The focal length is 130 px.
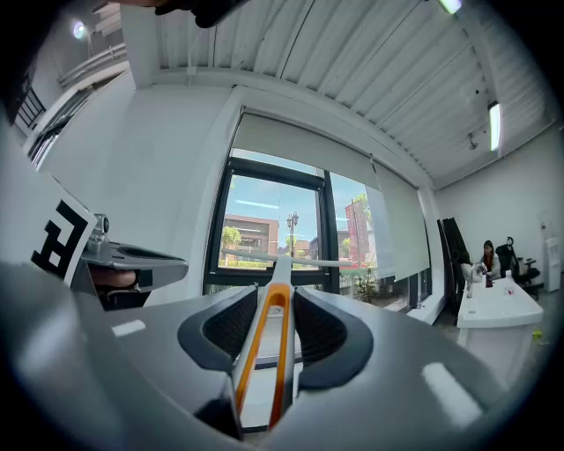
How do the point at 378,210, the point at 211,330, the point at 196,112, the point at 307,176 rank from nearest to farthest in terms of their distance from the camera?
the point at 211,330 < the point at 196,112 < the point at 307,176 < the point at 378,210

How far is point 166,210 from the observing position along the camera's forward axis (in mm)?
510

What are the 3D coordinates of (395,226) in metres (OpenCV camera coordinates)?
(1.533, 0.064, 1.434)

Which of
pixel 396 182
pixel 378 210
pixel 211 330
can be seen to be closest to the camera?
pixel 211 330

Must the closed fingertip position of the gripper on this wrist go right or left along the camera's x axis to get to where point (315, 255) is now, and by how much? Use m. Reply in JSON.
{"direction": "right", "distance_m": 0.312}

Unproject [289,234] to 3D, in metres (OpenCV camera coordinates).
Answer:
(0.083, 0.104, 1.075)

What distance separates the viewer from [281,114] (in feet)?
3.870

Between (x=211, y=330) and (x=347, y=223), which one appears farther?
(x=347, y=223)

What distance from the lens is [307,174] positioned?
1.158 metres

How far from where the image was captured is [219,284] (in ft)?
2.421

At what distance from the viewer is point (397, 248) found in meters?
1.355

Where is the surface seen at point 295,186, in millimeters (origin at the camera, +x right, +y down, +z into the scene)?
(148, -322, 1172)

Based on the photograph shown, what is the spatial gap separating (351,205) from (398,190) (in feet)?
4.356

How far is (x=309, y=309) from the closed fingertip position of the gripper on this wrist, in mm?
42

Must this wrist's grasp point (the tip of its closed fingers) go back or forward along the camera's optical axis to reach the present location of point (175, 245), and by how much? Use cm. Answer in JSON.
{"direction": "forward", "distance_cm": 38.1}

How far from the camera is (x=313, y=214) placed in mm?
1198

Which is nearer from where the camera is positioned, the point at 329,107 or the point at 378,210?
the point at 329,107

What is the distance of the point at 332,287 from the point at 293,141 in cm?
134.3

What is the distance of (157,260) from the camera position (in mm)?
118

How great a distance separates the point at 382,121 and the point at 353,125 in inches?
21.84

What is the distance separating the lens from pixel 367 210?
4.341 feet

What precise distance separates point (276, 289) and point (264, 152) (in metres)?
1.118

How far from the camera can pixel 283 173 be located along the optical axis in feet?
3.503

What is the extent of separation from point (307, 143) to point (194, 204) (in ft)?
3.995

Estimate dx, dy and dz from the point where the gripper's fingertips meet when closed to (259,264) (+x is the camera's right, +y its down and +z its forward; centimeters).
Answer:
(-13.4, 25.4, 81.7)

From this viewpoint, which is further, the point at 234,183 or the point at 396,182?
the point at 396,182

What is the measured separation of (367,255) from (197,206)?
1.479 metres
